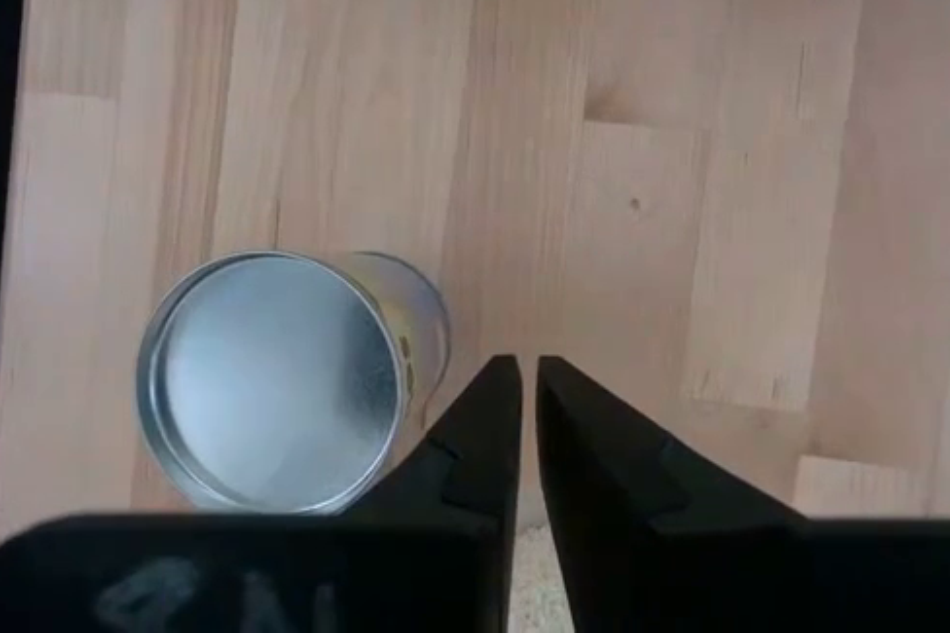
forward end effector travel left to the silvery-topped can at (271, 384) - 4 centimeters
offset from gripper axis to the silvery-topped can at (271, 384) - Left: 6 centimeters and down: 2 centimeters
